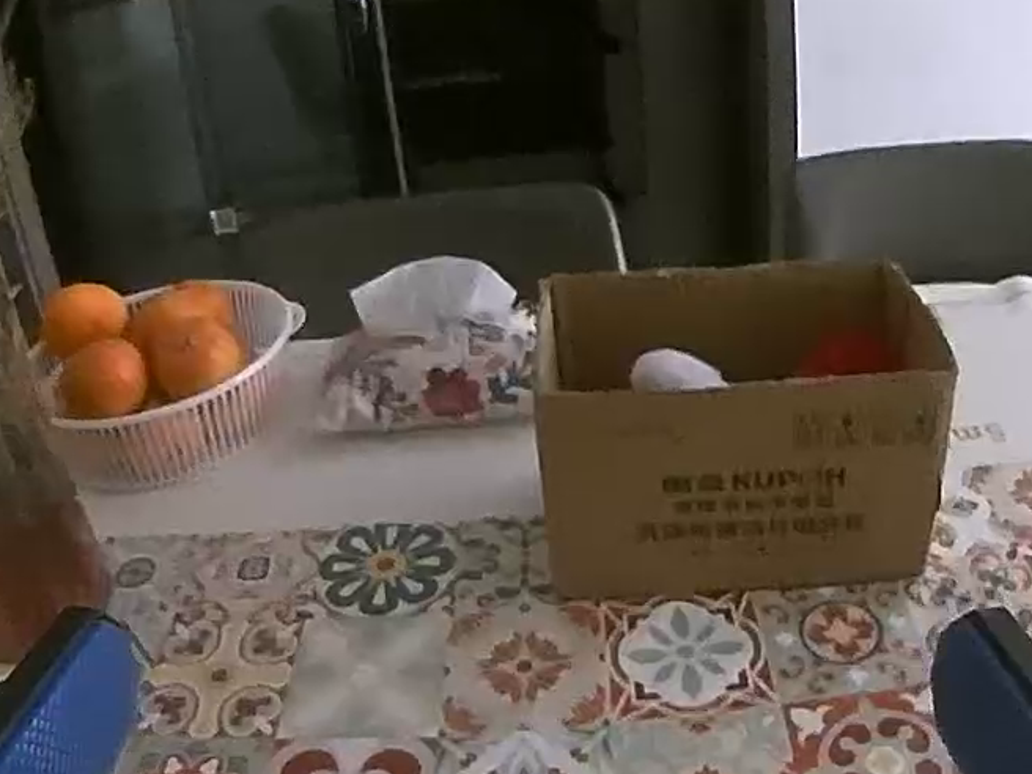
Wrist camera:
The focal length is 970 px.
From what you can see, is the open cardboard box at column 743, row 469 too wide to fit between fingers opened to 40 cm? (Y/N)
N
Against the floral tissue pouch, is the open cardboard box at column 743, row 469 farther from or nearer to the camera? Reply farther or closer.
Closer
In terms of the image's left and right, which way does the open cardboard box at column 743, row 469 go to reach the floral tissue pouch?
Left
